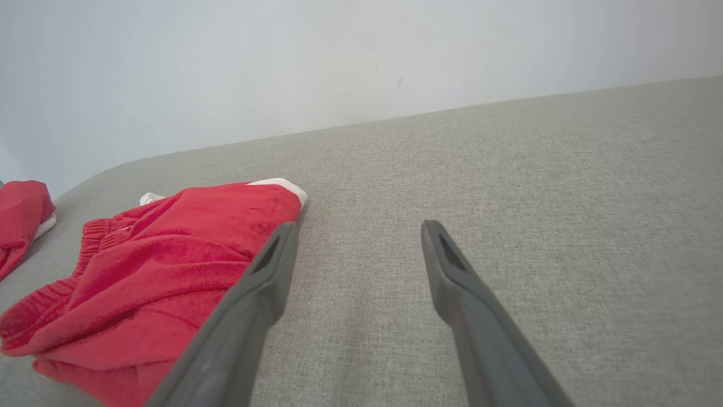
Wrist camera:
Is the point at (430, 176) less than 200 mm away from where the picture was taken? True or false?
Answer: False
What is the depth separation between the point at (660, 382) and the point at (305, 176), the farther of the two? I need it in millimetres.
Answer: 202
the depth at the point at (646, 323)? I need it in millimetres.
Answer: 127
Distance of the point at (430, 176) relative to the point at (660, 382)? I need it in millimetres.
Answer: 186
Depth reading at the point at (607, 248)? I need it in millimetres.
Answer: 162
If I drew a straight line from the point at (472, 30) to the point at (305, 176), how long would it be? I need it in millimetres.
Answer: 378
